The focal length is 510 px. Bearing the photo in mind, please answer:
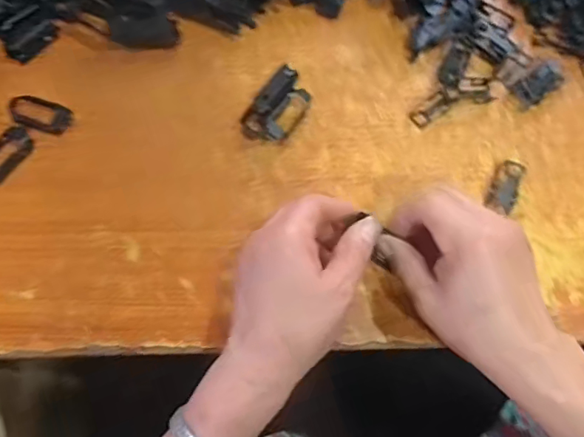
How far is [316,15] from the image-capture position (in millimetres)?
447

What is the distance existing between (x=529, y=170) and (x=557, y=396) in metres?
0.190

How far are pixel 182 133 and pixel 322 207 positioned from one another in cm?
14.3

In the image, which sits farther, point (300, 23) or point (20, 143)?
point (300, 23)

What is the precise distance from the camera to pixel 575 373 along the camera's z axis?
291 millimetres

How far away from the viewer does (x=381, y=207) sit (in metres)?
0.395

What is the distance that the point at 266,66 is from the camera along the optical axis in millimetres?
427

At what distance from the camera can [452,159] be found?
0.408 m

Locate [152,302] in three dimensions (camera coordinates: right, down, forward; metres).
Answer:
(-0.101, 0.061, 0.366)

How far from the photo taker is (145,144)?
40.5 centimetres

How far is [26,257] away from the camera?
14.53 inches

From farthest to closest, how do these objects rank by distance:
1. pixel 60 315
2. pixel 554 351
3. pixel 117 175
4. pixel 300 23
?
pixel 300 23, pixel 117 175, pixel 60 315, pixel 554 351

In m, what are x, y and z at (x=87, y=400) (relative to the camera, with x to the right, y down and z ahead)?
(-0.205, 0.182, 0.508)

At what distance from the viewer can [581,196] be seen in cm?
40.3

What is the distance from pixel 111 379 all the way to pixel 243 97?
0.334 meters

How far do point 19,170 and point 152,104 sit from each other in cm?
11.3

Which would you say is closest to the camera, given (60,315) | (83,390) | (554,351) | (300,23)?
(554,351)

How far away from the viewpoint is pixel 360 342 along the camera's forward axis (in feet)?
1.181

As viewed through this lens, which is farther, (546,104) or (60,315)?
(546,104)

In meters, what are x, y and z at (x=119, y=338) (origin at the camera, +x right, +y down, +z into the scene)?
(-0.121, 0.084, 0.355)

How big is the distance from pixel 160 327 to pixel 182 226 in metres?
0.076

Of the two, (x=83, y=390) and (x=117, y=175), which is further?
(x=83, y=390)

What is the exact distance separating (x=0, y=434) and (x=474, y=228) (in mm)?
351
